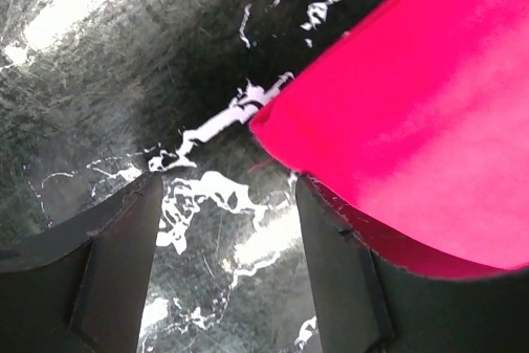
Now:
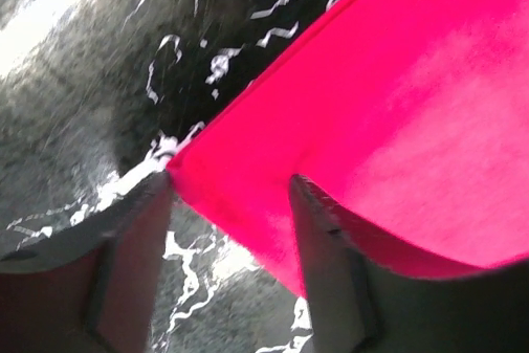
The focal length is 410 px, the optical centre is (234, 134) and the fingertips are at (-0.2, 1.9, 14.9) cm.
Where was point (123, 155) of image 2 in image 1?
[207, 101]
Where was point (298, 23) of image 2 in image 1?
out of view
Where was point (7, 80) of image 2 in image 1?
[104, 14]
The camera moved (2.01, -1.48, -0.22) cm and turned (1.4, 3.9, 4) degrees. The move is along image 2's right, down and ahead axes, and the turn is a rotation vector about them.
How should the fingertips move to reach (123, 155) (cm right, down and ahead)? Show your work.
In image 1: (207, 101)
Lens distortion: small
With the camera's turn undone = (207, 101) rotated by (-1.4, -3.9, -4) degrees = (177, 114)
Shift in x = 177 − 123 = 54 px
Pixels from centre = 177 − 234 = -57 px
Depth = (focal length × move right − pixels from centre × move ahead) / shift = (410 × 2.01 − (-57) × (-0.22)) / 54 = (824.1 − 12.54) / 54 = 811.56 / 54 = 15.0 cm
Right of the camera = (x − centre x) × depth / focal length = (123 − 234) × 15.0 / 410 = -4.1 cm
Down from the camera = (y − centre y) × depth / focal length = (155 − 134) × 15.0 / 410 = 0.8 cm
Offset = (right, down, depth) − fingertips = (-4.1, 0.8, 15.0) − (-0.2, 1.9, 14.9) = (-3.9, -1.1, 0.1) cm
Would closing now pinch that exact spot? maybe
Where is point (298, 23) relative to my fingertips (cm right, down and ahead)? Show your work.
In image 1: out of view, so can't triangulate
Estimated depth ≈ 13.5 cm
Right of the camera = (x − centre x) × depth / focal length = (298 − 234) × 13.5 / 410 = 2.1 cm
Down from the camera = (y − centre y) × depth / focal length = (23 − 134) × 13.5 / 410 = -3.7 cm
Offset = (right, down, depth) − fingertips = (2.1, -3.7, 13.5) − (-0.2, 1.9, 14.9) = (2.3, -5.6, -1.4) cm
Would closing now pinch that exact spot? no
